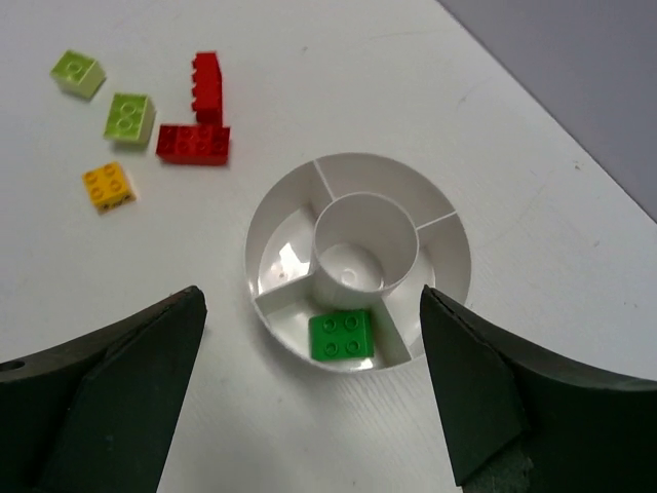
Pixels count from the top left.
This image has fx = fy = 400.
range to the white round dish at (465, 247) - 27.0cm.
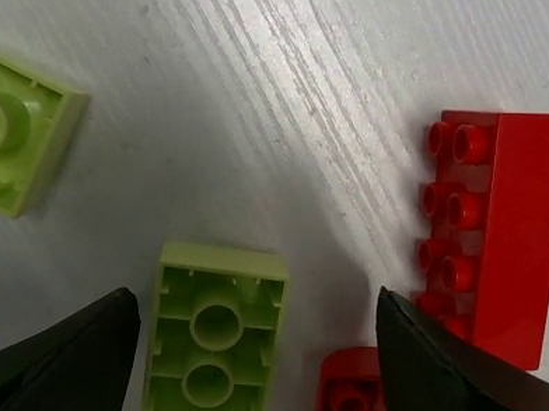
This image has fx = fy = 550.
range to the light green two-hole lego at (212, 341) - 13.3cm.
